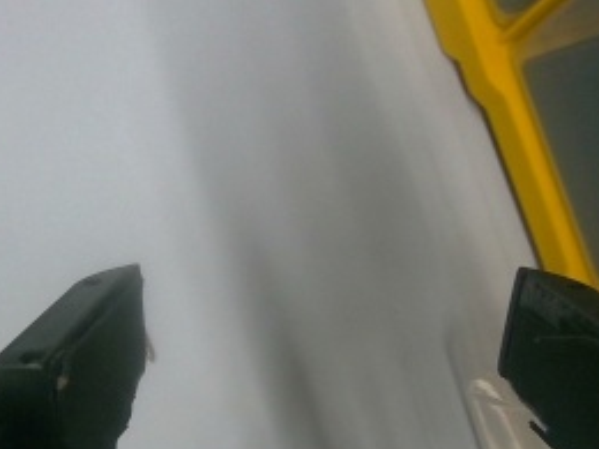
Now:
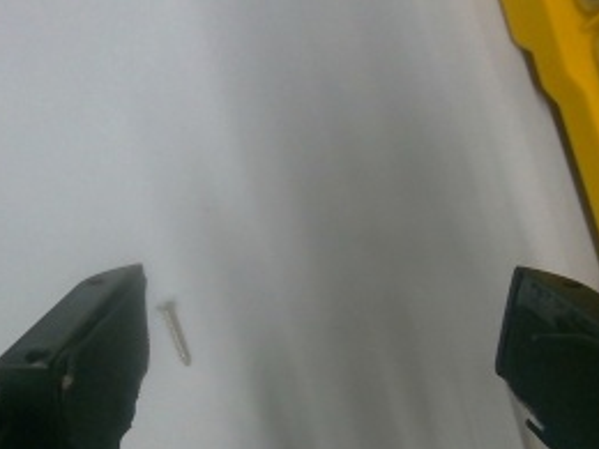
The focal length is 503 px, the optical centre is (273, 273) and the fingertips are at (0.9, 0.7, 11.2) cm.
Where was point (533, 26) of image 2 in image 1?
[458, 38]
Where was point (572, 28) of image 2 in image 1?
[490, 39]
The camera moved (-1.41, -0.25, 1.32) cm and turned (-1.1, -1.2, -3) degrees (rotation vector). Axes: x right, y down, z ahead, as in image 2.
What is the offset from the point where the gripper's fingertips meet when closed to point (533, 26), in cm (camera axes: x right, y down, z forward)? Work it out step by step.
In image 1: (458, 38)
Lens distortion: small
Without the rotation = (458, 38) rotated by (1.1, 1.2, 3) degrees = (484, 35)
Disparity in x = 484 − 533 = -49 px
Pixels from centre = 484 − 273 = 211 px
Depth = (focal length × move right − pixels from centre × move ahead) / disparity = (503 × (-1.41) − 211 × 1.32) / (-49) = (-709.23 − 278.52) / (-49) = -987.75 / (-49) = 20.2 cm
Right of the camera ≈ 10.6 cm
Down from the camera ≈ -10.0 cm
From the fingertips = (right, down, depth) − fingertips = (10.6, -10.0, 20.2) − (0.9, 0.7, 11.2) = (9.7, -10.7, 9.0) cm
Would the fingertips close on that exact spot? no
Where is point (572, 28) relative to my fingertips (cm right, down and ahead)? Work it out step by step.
In image 1: (490, 39)
Lens distortion: small
Without the rotation = (490, 39) rotated by (1.1, 1.2, 3) degrees = (517, 37)
Disparity in x = 517 − 572 = -55 px
Pixels from centre = 517 − 273 = 244 px
Depth = (focal length × move right − pixels from centre × move ahead) / disparity = (503 × (-1.41) − 244 × 1.32) / (-55) = (-709.23 − 322.08) / (-55) = -1031.31 / (-55) = 18.8 cm
Right of the camera ≈ 11.4 cm
Down from the camera ≈ -9.2 cm
From the fingertips = (right, down, depth) − fingertips = (11.4, -9.2, 18.8) − (0.9, 0.7, 11.2) = (10.5, -9.9, 7.6) cm
Would the fingertips close on that exact spot? no
